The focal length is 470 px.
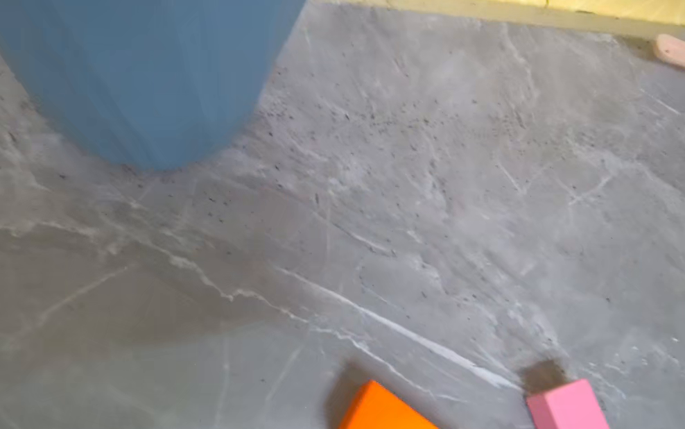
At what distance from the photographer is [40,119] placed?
0.691 ft

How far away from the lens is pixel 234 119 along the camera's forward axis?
205mm

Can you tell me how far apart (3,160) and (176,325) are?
0.101 meters

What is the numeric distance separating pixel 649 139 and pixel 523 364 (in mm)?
209

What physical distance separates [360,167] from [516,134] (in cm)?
11.5

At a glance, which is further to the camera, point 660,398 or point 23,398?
point 660,398

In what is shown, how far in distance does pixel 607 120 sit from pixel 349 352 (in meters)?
0.258

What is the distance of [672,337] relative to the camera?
27.8 centimetres

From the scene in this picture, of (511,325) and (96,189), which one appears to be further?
(511,325)

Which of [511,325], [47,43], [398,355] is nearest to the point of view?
[47,43]

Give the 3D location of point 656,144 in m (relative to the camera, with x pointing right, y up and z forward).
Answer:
(0.223, 0.044, 0.356)

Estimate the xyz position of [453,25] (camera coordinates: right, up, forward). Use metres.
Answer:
(0.074, 0.118, 0.341)

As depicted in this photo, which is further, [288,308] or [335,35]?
[335,35]

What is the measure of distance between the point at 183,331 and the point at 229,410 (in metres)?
0.037

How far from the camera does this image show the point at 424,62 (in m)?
0.315

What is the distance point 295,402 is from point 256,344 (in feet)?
0.094

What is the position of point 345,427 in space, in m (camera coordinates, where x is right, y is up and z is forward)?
(0.001, -0.082, 0.182)

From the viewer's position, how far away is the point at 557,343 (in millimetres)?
250

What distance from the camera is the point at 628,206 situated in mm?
316

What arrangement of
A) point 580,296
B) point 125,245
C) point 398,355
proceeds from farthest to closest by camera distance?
point 580,296, point 398,355, point 125,245

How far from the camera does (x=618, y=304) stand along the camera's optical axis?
0.904 ft

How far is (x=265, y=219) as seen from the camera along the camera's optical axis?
0.742 feet

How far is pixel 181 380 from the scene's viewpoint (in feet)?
0.588
